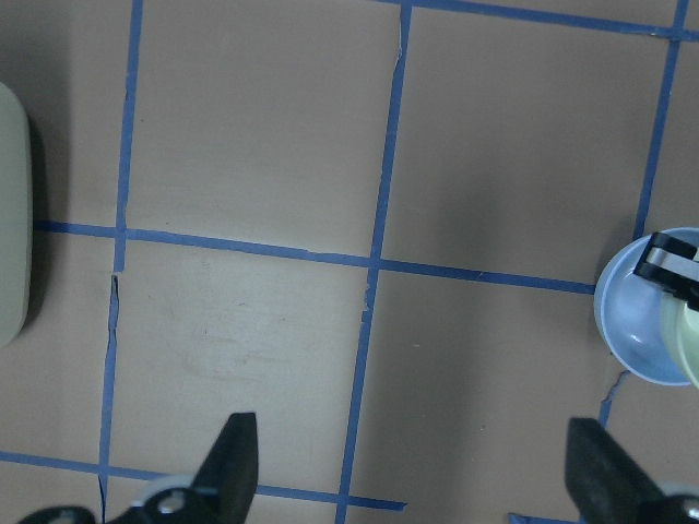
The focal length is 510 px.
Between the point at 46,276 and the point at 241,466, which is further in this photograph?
the point at 46,276

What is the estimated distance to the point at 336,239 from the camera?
47.9 centimetres

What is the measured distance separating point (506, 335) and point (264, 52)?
34.7 cm

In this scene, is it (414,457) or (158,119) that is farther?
(414,457)

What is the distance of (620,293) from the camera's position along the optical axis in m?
0.47

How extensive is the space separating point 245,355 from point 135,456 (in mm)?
155

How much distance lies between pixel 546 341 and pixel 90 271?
1.456 ft

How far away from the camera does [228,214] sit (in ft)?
1.57

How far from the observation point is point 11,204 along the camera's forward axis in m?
0.45

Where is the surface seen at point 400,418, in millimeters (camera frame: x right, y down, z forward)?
(47, 152, 498)

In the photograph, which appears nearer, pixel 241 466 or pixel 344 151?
pixel 241 466

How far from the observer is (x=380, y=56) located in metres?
0.46

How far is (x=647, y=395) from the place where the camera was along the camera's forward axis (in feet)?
1.62

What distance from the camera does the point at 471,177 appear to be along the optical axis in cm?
47.0

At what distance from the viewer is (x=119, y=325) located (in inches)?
19.38

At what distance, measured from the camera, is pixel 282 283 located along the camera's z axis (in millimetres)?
484

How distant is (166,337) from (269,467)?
165 millimetres

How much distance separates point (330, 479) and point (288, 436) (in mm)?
61

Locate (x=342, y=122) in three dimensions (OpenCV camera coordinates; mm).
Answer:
(-9, -130, 466)

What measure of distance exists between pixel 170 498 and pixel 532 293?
432mm

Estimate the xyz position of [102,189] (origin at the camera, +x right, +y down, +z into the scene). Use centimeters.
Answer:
(-23.6, -7.1, 47.7)

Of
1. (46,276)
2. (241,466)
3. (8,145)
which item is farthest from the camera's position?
(46,276)

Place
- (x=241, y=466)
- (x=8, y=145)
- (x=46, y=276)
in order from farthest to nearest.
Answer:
(x=46, y=276) > (x=8, y=145) > (x=241, y=466)
